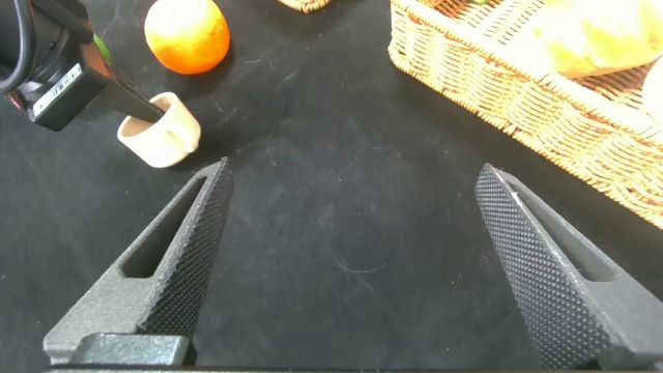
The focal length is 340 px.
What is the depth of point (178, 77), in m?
0.34
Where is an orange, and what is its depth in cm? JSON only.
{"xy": [188, 34], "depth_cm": 29.1}
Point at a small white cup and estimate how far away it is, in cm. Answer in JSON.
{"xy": [164, 140], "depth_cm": 26.4}
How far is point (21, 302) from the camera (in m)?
0.28
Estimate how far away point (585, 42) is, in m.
0.21
